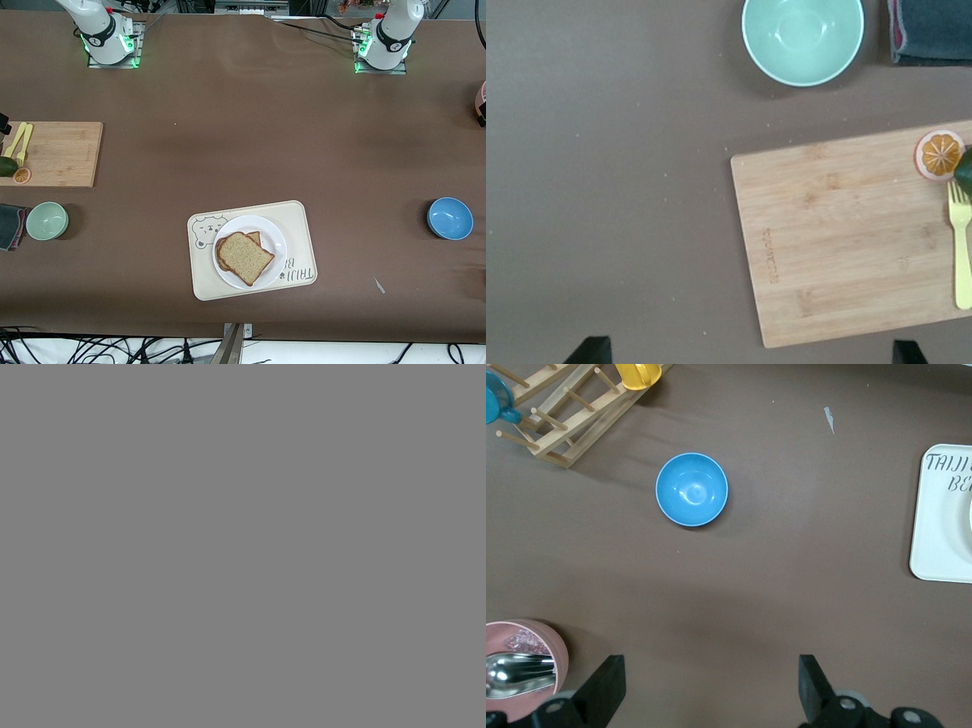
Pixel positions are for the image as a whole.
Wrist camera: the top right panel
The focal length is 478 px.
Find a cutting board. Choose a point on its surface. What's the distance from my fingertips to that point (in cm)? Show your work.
Where the fingertips would meet: pixel (756, 351), depth ~ 16.4 cm
Cutting board: pixel (876, 230), depth ~ 55.2 cm
Forward = object depth - fingertip depth = 55.2 - 16.4 = 38.8 cm
Right of the fingertips ~ 11.3 cm
Down from the fingertips ~ 0.1 cm
Straight-line distance = sqrt(forward**2 + right**2 + down**2) = sqrt(38.8**2 + 11.3**2 + 0.1**2) = 40.4 cm
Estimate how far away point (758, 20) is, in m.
0.49
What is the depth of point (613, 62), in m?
0.52
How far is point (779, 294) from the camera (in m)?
0.56
